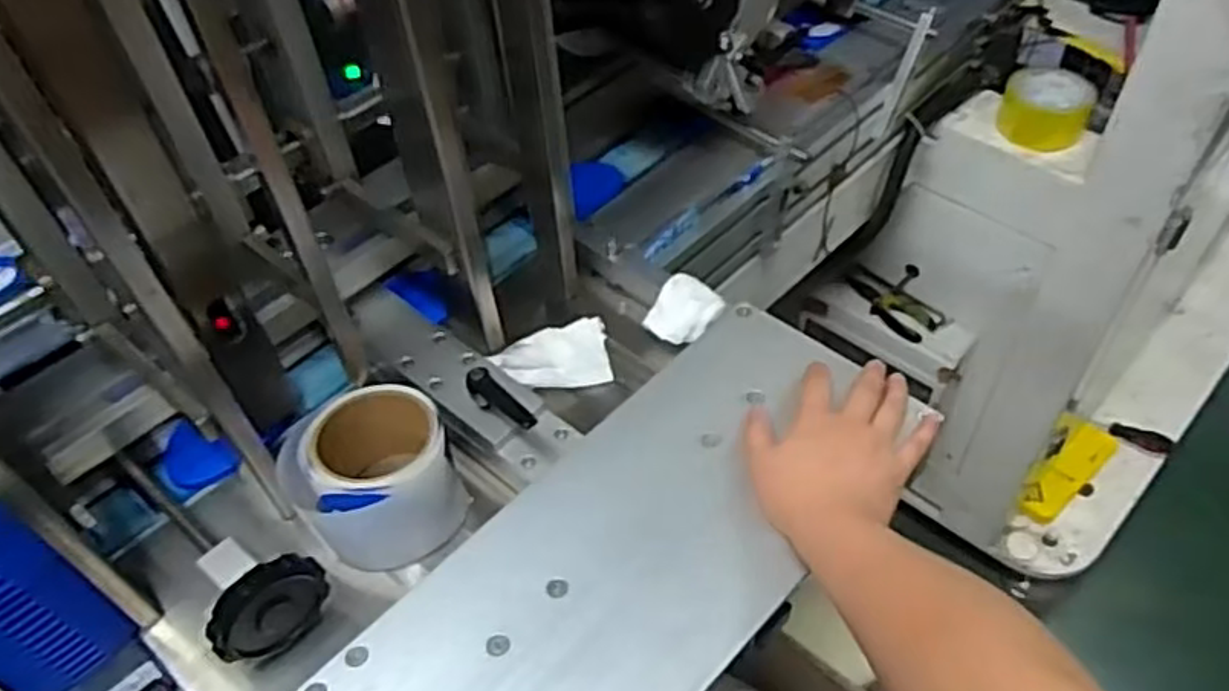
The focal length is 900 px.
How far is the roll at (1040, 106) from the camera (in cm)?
104.5
